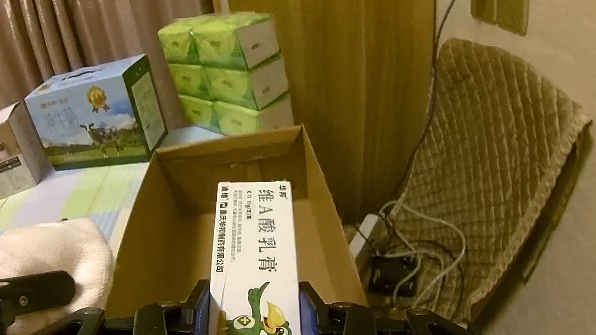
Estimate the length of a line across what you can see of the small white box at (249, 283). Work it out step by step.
Physical span ≈ 3.4 cm
Edge pixels: (210, 283), (297, 283)
Span in pixels = 297 - 210 = 87 px
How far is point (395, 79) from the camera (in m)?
0.785
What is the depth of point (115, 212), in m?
0.590
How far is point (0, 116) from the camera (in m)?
0.623
